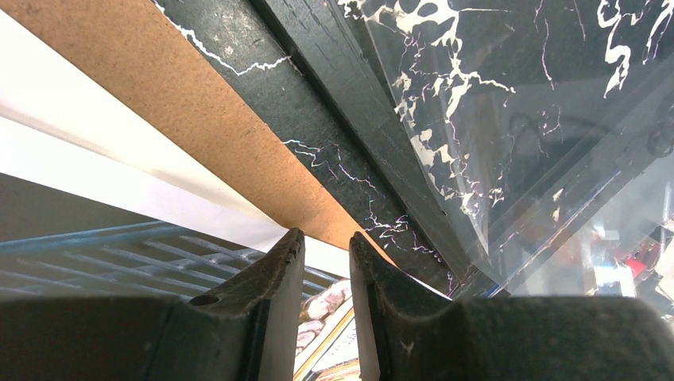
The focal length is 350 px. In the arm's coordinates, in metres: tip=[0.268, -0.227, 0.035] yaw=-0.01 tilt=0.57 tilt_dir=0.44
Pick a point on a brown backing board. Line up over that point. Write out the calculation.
Brown backing board: at (190, 119)
Spot straight below the gripper: (308, 213)
Offset right in the image ~ -0.041 m
Offset up in the image ~ 0.057 m
Image right, in the arm's axes = (cos(yaw), sin(yaw)) = (cos(-0.01), sin(-0.01)) = (1.000, -0.010)
Image up, in the arm's axes = (-sin(yaw), cos(yaw)) = (0.010, 1.000)
Move = offset right * image right + offset up * image up = -0.041 * (1.000, -0.010) + 0.057 * (0.010, 1.000) = (-0.040, 0.057) m
Target = tip + move = (0.268, -0.227) + (-0.040, 0.057) = (0.228, -0.170) m
Distance to move = sqrt((-0.040)**2 + 0.057**2) = 0.070 m
Lined up to begin with (within 0.02 m)? 0.070 >= 0.02, so no
